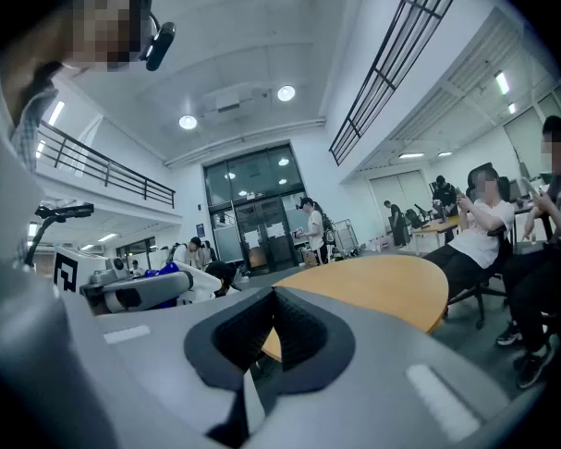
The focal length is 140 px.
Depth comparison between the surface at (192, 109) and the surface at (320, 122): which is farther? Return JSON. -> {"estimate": "surface at (320, 122)"}
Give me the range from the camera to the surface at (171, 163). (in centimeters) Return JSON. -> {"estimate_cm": 341}
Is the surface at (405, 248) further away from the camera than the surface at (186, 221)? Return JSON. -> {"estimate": false}
